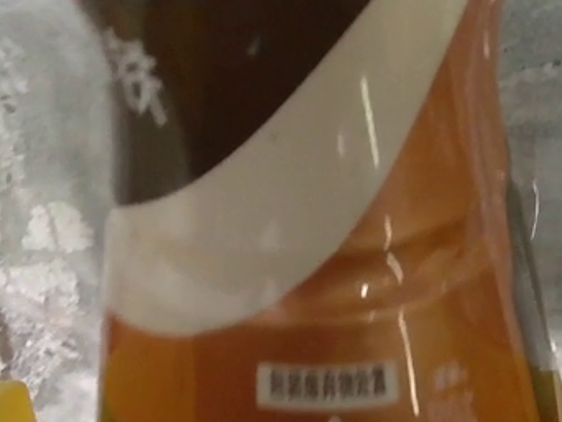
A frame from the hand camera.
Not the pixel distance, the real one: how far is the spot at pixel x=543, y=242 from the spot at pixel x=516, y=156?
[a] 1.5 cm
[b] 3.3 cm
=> [a] 1.5 cm
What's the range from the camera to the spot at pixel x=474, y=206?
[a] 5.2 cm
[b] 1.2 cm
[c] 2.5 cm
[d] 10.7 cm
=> [a] 5.2 cm
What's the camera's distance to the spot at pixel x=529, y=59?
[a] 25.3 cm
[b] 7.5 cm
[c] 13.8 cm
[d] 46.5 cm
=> [b] 7.5 cm
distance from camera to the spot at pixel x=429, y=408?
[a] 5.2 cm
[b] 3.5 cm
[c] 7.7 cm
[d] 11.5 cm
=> [a] 5.2 cm
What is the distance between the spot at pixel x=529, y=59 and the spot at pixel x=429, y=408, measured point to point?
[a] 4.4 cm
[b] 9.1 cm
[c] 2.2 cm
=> [a] 4.4 cm
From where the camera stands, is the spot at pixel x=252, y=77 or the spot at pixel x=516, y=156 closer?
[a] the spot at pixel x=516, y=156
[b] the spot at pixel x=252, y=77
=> [b] the spot at pixel x=252, y=77
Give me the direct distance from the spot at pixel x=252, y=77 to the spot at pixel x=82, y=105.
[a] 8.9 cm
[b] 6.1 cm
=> [b] 6.1 cm
